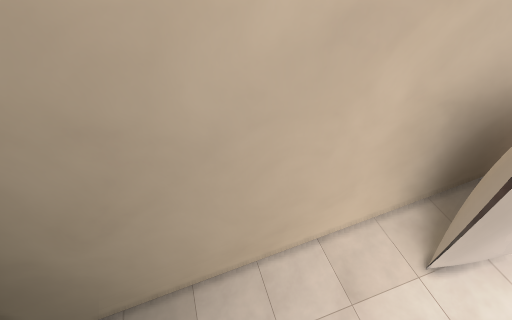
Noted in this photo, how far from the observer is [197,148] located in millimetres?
651

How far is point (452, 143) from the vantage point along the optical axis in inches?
40.19

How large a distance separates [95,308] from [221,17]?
1165 mm

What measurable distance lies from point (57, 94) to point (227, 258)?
85.1 cm

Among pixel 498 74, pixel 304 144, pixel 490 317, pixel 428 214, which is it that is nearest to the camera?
pixel 304 144

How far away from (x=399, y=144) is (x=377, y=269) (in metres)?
0.550

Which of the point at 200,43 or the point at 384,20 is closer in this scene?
the point at 200,43

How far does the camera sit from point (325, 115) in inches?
27.91

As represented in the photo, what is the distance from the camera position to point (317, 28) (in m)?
0.535

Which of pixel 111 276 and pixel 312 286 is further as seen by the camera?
pixel 312 286

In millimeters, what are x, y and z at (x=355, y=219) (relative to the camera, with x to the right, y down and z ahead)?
(461, 276, 1223)

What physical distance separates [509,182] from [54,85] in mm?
1417

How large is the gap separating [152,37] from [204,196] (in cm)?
45.8

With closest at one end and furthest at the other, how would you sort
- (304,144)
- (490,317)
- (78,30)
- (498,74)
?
(78,30) → (304,144) → (498,74) → (490,317)

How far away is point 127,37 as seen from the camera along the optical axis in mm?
443

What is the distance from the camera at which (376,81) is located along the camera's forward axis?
682 millimetres

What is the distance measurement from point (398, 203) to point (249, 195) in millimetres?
809

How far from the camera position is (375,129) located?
2.676 ft

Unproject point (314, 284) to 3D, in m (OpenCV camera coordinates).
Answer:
(0.244, 0.519, 1.100)

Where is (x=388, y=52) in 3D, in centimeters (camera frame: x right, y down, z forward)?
(31.7, -25.7, 63.1)

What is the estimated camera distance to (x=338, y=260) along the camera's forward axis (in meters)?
1.154

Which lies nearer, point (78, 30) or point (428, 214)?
point (78, 30)

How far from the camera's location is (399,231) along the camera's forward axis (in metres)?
1.207
